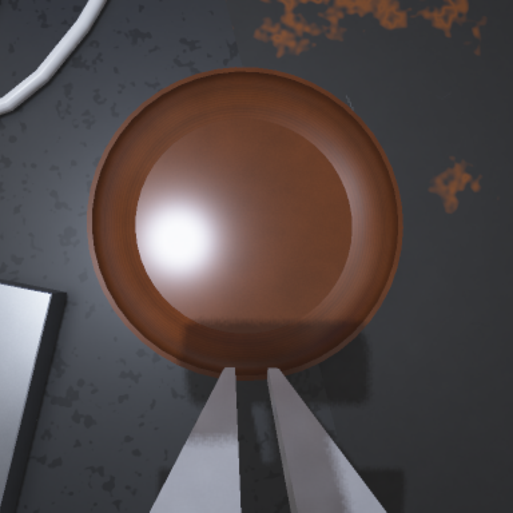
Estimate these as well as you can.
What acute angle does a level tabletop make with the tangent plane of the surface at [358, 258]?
26 deg

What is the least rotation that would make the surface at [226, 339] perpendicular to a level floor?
66 deg

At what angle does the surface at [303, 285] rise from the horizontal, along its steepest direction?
0 deg

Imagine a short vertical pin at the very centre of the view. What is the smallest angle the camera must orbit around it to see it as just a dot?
8 deg

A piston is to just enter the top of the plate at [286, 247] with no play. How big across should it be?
5.2 inches

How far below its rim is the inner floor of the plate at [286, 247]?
0.5 inches

